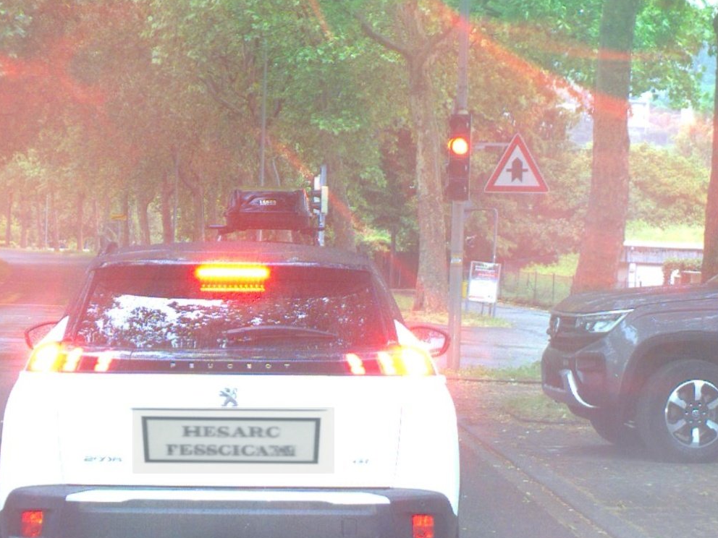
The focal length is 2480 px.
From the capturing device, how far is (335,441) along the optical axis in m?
8.95

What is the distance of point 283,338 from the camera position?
8.94 metres

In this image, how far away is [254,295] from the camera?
355 inches

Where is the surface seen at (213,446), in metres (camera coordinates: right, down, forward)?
(-0.52, 0.63, 8.87)

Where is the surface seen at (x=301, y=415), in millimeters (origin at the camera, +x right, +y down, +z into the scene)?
(-206, 523, 8907)

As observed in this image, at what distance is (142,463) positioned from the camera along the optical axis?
889 centimetres

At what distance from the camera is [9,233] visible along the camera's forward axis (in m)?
8.99

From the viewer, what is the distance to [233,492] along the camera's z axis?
8.89 metres

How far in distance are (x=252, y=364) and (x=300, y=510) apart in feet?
1.81

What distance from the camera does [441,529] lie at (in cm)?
897

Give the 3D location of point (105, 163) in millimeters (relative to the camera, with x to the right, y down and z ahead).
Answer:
(-925, -385, 9044)

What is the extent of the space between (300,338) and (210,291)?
0.38 meters

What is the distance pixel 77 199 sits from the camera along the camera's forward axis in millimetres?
8945

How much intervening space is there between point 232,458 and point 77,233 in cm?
99

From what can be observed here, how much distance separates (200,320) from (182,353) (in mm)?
137

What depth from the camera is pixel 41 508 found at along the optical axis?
29.3 feet

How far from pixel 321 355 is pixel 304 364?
71 millimetres

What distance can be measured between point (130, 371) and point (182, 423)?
0.31m
